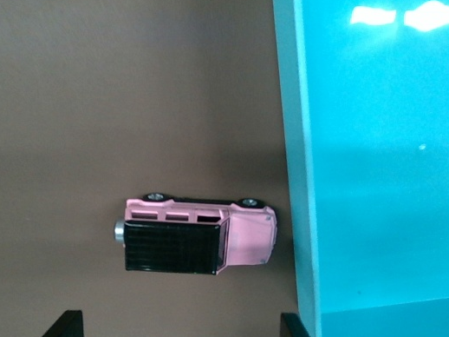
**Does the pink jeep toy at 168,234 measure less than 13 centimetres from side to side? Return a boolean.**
true

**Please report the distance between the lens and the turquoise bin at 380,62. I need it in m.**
0.256 metres

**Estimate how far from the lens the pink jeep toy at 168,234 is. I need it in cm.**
25.0 centimetres

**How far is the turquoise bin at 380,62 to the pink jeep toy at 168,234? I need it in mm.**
209 millimetres

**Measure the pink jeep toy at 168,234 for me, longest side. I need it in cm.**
12.8 centimetres

